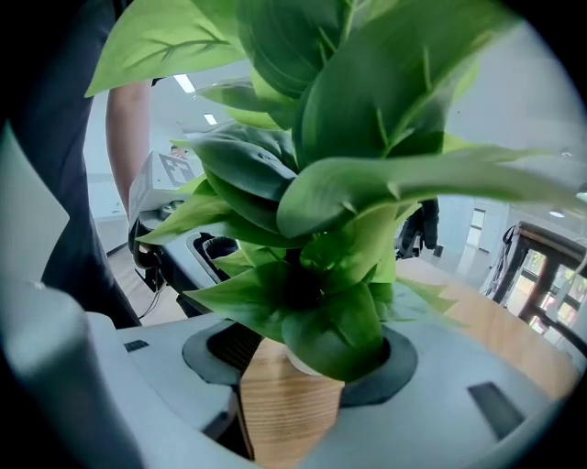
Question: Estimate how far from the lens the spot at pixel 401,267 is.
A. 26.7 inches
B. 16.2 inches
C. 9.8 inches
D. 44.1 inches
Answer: B. 16.2 inches

